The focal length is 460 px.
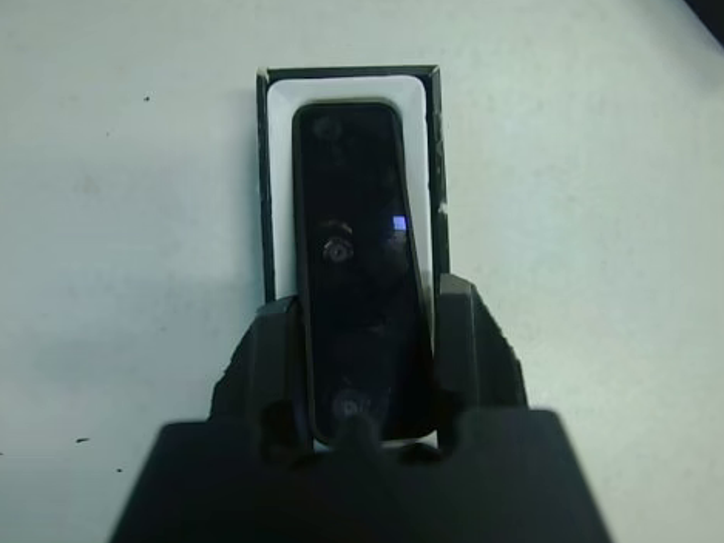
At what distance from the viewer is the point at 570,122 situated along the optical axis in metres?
0.150

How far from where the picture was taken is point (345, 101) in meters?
0.126

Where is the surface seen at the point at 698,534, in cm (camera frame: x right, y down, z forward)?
(10.8, 8.4, 13.7)

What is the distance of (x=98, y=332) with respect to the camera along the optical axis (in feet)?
0.454

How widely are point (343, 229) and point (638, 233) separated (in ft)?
0.318

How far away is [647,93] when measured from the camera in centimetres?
15.2

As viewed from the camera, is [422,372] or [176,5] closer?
[422,372]

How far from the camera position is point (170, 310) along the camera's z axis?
0.458 ft

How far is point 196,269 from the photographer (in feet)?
0.463

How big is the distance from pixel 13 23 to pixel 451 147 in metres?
0.141

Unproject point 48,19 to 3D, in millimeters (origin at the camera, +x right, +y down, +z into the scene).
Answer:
(-97, -78, 148)

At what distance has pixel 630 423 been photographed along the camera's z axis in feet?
0.460

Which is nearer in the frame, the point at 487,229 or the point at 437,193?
the point at 437,193

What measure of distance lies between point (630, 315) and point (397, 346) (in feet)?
0.277

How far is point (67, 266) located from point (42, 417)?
0.046 meters

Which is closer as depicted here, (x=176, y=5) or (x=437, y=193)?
(x=437, y=193)

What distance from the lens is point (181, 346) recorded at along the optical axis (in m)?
0.139

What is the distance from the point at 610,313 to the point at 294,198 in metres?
0.104

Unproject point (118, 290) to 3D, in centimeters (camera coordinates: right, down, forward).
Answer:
(-7.4, 0.6, 14.0)

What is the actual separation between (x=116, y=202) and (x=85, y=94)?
35mm

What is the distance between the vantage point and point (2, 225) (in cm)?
14.1
